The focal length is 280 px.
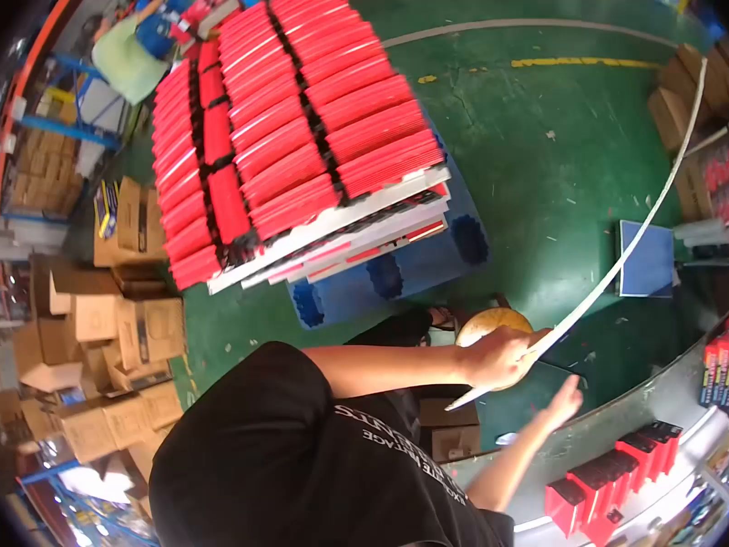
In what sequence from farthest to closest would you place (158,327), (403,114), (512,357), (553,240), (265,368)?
(158,327)
(553,240)
(403,114)
(512,357)
(265,368)

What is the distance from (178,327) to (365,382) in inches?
84.50

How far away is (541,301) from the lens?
1345 mm

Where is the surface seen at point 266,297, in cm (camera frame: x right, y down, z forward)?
(-61.8, 15.2, 168.1)

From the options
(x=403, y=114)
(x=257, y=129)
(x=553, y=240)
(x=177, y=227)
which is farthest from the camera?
(x=553, y=240)

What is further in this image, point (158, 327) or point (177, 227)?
point (158, 327)

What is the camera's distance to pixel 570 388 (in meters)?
0.449

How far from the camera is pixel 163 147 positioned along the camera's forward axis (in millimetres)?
592

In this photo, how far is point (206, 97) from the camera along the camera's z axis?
1.766ft

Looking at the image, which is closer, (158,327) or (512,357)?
(512,357)

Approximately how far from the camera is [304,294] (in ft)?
4.656

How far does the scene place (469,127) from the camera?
1.302 meters

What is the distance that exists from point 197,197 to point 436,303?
1.094m

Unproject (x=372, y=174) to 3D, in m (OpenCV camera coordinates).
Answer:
(0.013, -0.163, 0.442)

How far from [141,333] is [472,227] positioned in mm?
2167

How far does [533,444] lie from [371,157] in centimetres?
62.6

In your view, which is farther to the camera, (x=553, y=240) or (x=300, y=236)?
(x=553, y=240)

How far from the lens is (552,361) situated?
128.8cm

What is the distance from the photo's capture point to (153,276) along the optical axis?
1.755 meters

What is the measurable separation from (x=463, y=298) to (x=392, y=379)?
103.0 centimetres

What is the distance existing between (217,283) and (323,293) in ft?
2.338

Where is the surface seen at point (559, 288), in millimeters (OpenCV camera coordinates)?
(1125, 87, 1333)

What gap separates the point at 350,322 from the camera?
4.400ft
